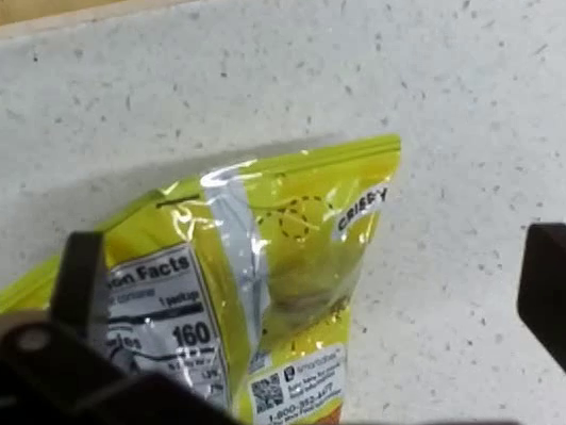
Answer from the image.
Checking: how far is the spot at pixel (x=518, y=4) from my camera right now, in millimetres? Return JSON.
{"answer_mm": 265}

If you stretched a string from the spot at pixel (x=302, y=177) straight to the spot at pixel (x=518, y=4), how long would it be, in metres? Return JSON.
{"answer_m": 0.103}

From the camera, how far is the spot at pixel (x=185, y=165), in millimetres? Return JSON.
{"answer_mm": 257}

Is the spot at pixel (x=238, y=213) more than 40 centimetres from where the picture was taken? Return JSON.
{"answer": false}

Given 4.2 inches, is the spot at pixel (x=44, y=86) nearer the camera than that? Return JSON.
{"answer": false}

